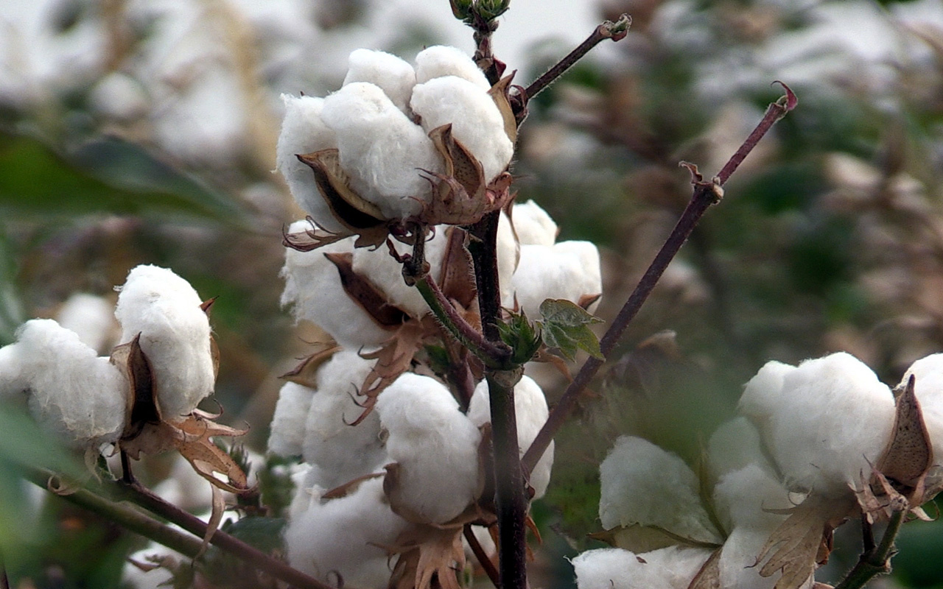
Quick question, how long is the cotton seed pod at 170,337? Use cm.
Estimated 5.1 centimeters.
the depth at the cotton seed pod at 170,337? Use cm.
About 59.6 centimeters.
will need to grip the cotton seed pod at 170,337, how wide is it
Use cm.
I'd put it at 2.9 centimeters.
